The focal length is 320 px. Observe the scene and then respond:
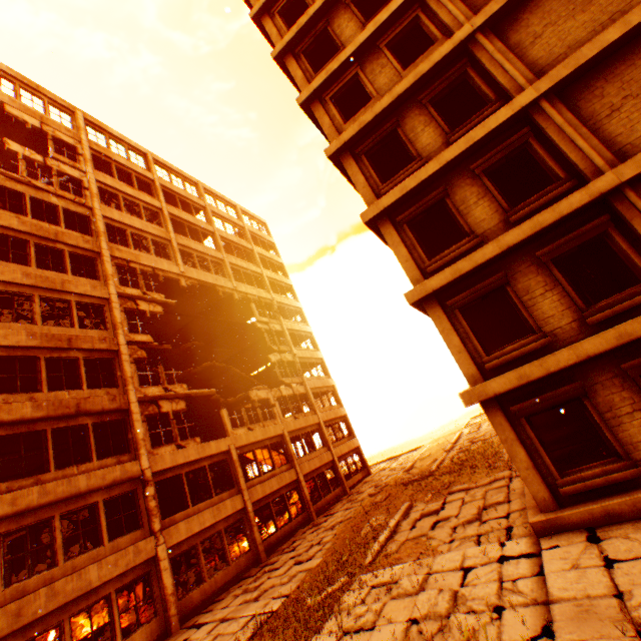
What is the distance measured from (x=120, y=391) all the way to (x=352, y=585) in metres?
12.4

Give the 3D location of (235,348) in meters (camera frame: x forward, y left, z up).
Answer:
(38.34, 10.13, -3.30)

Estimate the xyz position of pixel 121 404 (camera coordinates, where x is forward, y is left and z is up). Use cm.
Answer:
(1446, 897, -377)

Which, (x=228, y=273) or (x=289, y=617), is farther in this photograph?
(x=228, y=273)

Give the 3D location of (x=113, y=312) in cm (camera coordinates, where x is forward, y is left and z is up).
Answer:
(1636, 1056, 38)

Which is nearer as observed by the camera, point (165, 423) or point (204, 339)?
point (165, 423)

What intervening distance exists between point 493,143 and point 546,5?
3880mm

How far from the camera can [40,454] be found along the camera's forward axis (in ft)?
54.0

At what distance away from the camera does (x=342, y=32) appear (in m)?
12.2

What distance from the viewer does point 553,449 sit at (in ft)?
38.1

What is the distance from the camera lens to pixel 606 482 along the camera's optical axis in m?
6.93

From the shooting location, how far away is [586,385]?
739 centimetres

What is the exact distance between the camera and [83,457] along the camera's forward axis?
20.3m

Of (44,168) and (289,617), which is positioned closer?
(289,617)

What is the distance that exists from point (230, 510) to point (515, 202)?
63.4ft

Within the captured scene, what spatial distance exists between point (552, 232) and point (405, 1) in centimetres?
920

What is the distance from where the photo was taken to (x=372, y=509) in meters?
16.0

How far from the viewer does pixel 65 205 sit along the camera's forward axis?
17516mm

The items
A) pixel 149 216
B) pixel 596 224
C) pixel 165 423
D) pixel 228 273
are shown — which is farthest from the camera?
pixel 228 273

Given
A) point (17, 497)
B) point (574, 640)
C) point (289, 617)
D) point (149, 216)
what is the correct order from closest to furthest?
point (574, 640) → point (289, 617) → point (17, 497) → point (149, 216)

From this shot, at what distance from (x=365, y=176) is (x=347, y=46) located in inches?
216

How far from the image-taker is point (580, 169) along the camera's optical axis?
7789mm

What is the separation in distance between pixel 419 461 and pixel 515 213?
21.5m
